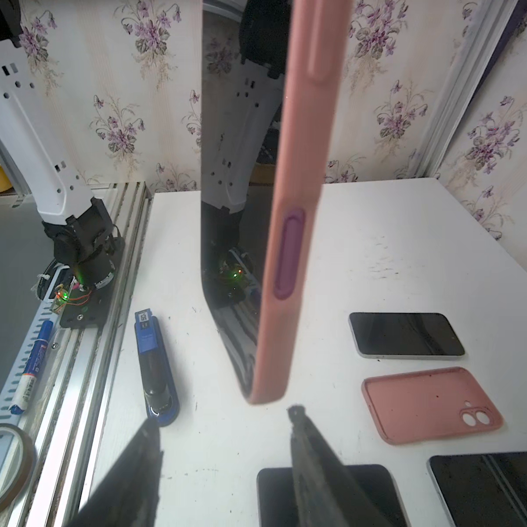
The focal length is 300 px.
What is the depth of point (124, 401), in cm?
39.6
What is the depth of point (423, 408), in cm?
37.5
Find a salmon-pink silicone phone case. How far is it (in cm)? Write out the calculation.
Pixel: (435, 403)
Opposite edges: (370, 413), (487, 396)
Span in pixels = √((487 − 370)² + (413 − 396)²) = 118 px
Physical span ≈ 15.5 cm
Distance from the camera = focal length × physical span / span in pixels = 300 × 15.5 / 118 = 39.4 cm
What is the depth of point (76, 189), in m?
0.42
